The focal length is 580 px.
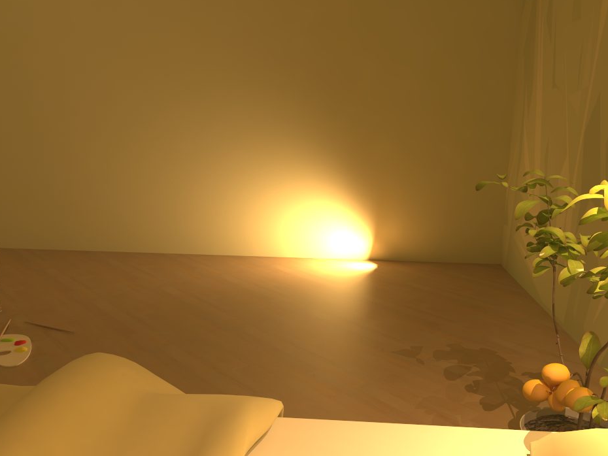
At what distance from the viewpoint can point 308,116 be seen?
3815 millimetres

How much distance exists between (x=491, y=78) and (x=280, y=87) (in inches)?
52.9

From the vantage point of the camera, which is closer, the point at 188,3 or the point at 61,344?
the point at 61,344

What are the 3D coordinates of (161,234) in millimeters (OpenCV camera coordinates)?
(-999, 44, 4055)

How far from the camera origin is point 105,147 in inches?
156

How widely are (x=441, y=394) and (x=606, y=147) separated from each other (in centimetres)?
120

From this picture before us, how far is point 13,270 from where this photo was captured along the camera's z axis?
142 inches

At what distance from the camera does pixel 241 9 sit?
12.2 feet

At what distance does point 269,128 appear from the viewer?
12.6ft

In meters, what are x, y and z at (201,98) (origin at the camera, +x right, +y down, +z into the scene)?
(-0.68, -0.85, 3.85)

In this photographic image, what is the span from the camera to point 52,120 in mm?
3960

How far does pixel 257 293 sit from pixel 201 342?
0.74 metres

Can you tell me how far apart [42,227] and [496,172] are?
315 cm

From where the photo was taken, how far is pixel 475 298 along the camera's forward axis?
3.17 meters

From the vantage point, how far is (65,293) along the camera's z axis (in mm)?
3157

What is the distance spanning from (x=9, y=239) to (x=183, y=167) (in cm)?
139

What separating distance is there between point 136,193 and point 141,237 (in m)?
0.31

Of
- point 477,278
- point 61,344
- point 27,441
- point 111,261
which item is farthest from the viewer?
point 111,261

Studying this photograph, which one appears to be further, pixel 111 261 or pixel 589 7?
pixel 111 261

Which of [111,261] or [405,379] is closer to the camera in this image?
[405,379]

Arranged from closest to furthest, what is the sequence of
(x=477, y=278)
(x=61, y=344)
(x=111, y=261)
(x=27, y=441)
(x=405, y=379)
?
(x=27, y=441)
(x=405, y=379)
(x=61, y=344)
(x=477, y=278)
(x=111, y=261)

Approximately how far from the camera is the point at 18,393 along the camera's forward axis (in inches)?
45.4

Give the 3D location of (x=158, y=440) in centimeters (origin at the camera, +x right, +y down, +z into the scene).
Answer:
(-25, 37, 101)
